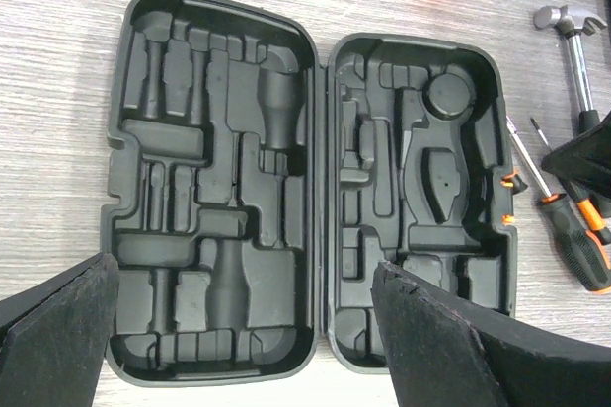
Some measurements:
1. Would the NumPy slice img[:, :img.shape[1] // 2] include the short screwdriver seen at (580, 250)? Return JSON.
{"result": "no"}
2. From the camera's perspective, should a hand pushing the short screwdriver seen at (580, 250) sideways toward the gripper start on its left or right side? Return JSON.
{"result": "right"}
